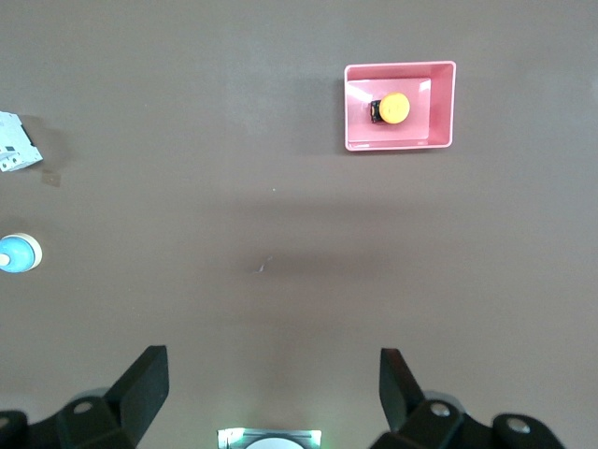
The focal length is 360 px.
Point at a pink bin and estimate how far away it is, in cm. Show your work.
Location: (426, 83)
Opposite edges: (345, 107), (453, 104)
Apparent size = √((453 - 345)² + (107 - 104)²) = 108 px
Real size ≈ 15.0 cm
Depth = focal length × real size / apparent size = 360 × 15.0 / 108 = 50.0 cm
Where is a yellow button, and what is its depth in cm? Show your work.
Location: (395, 105)
Opposite edges: (379, 108), (409, 108)
Apparent size = 409 - 379 = 30 px
Real size ≈ 3.8 cm
Depth = focal length × real size / apparent size = 360 × 3.8 / 30 = 45.6 cm
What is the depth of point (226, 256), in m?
0.60
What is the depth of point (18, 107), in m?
0.54
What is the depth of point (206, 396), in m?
0.66
